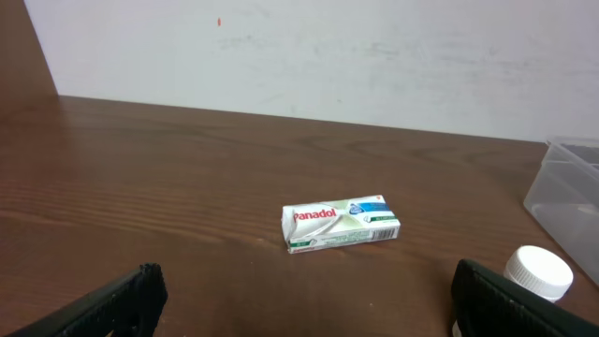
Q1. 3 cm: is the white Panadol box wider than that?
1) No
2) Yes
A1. 2

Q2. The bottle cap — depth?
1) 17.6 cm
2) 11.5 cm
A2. 1

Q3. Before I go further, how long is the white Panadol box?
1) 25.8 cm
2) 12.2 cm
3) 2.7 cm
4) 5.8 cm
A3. 2

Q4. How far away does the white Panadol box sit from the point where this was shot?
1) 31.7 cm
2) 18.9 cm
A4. 1

